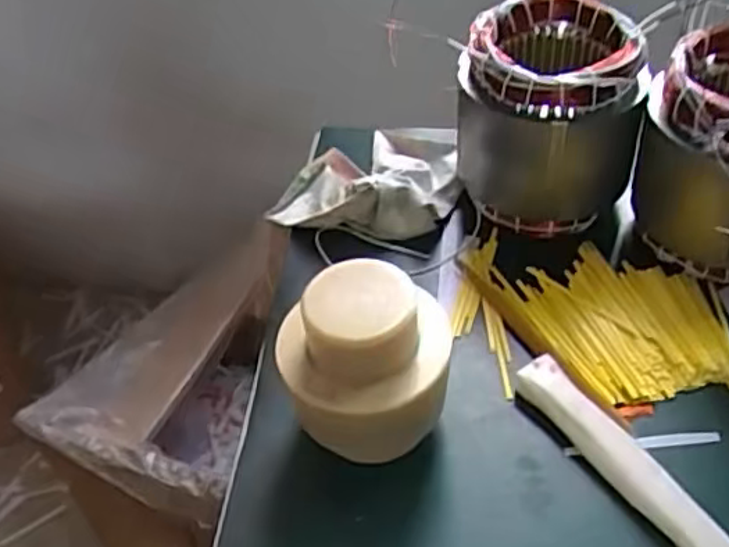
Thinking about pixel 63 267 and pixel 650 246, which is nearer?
pixel 650 246

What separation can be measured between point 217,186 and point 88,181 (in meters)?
0.260

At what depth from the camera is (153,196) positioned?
4.867 ft

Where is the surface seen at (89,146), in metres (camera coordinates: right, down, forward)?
(-0.474, -0.221, 1.439)

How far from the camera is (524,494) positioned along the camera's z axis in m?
0.534

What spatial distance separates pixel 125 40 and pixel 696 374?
35.06 inches

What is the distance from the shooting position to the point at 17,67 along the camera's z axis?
1.338 metres

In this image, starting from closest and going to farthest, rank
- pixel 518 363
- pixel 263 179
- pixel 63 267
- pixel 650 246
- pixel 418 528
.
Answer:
pixel 418 528, pixel 518 363, pixel 650 246, pixel 263 179, pixel 63 267

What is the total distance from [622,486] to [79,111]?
3.735 ft

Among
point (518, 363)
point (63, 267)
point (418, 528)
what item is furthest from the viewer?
point (63, 267)

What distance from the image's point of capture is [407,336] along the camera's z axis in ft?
1.615

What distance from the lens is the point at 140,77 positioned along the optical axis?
1196 mm

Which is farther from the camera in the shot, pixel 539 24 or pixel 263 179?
pixel 263 179

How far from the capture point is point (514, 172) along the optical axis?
27.11 inches

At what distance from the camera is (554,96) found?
2.021ft

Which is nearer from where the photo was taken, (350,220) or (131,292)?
(350,220)

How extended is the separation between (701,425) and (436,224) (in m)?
0.290

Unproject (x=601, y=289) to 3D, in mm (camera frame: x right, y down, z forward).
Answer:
(194, 13, 646)

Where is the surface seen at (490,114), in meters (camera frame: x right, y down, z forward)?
(0.103, -0.129, 0.645)

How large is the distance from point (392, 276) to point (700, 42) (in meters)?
0.342

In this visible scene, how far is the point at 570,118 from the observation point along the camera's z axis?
62.4 cm

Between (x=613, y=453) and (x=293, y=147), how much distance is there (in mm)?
838

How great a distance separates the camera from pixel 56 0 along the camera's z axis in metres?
1.156
